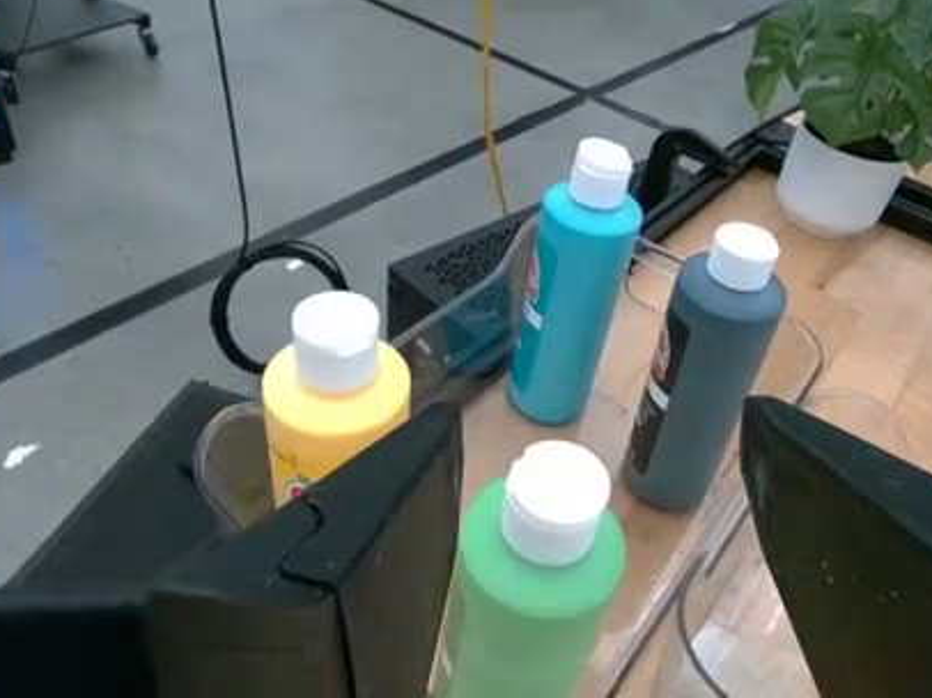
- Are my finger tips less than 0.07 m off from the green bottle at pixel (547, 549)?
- No
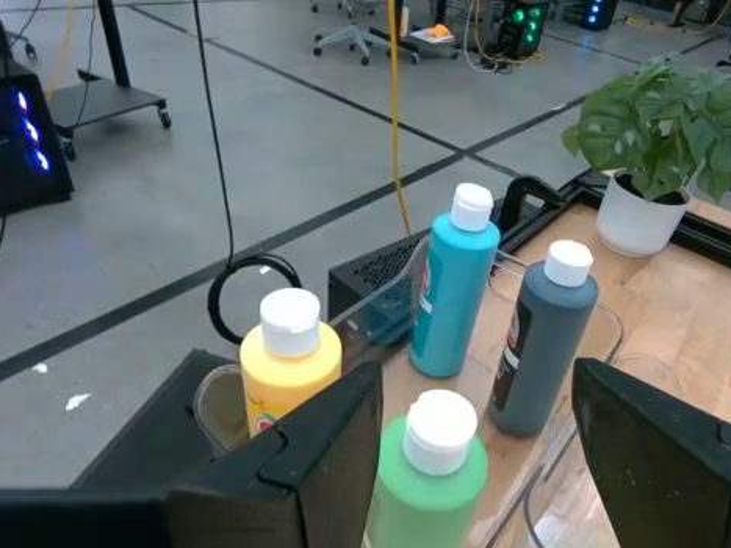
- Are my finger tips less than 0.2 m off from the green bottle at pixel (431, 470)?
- Yes
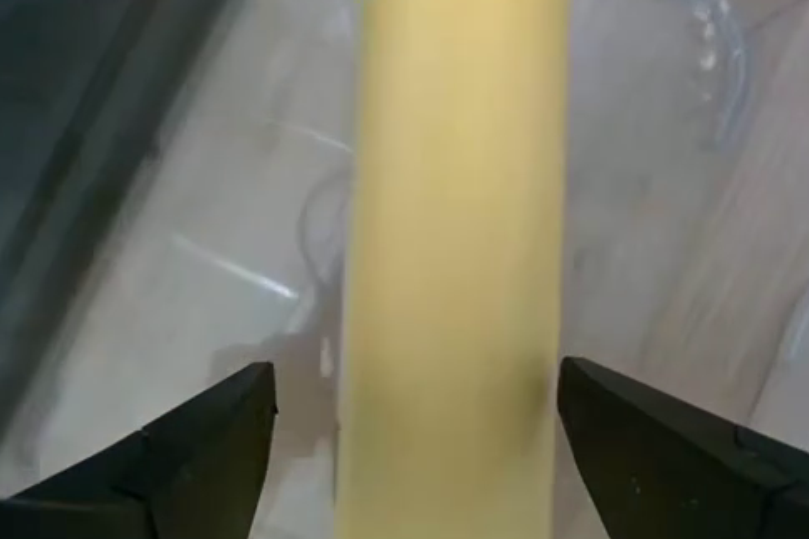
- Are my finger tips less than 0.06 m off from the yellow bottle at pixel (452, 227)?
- Yes
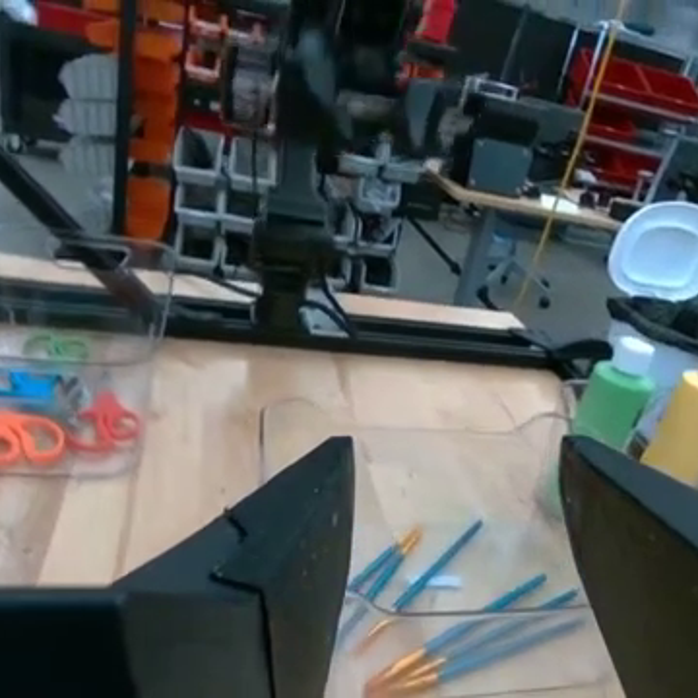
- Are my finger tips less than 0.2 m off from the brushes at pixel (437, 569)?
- No
